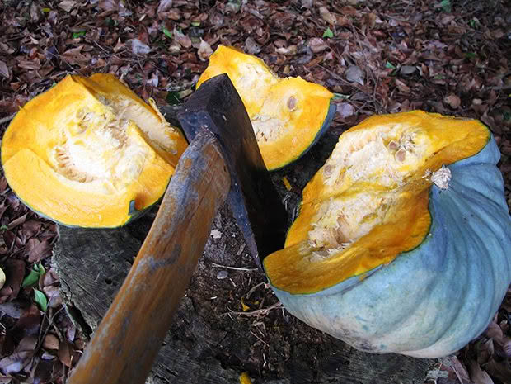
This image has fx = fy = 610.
<question>Looking at this picture, how long is the pale pumpkin cavity located at [372, 198]?</question>
<answer>0.240 m.</answer>
<question>From end to end, how long is the axe head?</question>
<answer>I make the axe head about 0.178 m.</answer>
<question>Which of the pumpkin located at [274, 105] and the axe head is at the front, depth-wise?</question>
<answer>The axe head, it seems.</answer>
